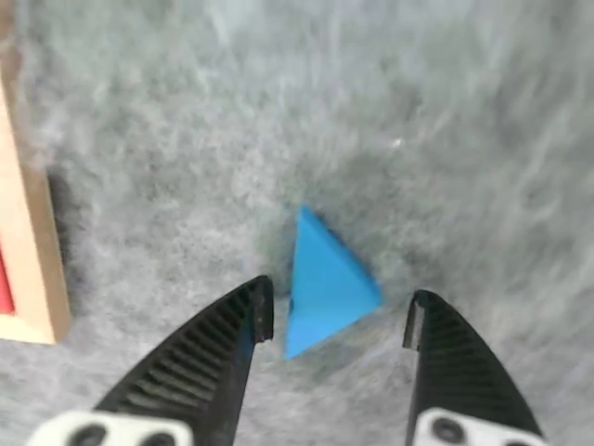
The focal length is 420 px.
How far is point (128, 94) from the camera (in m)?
0.10
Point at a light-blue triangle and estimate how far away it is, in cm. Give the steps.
Position in the image: (325, 280)
Edge pixels: (292, 281), (381, 289)
Size in pixels = √((381 - 292)² + (289 - 281)²) = 89 px
Actual size ≈ 2.5 cm
Depth = focal length · actual size / size in pixels = 420 · 2.5 / 89 = 11.8 cm
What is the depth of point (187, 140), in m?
0.10
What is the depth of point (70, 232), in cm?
11.3
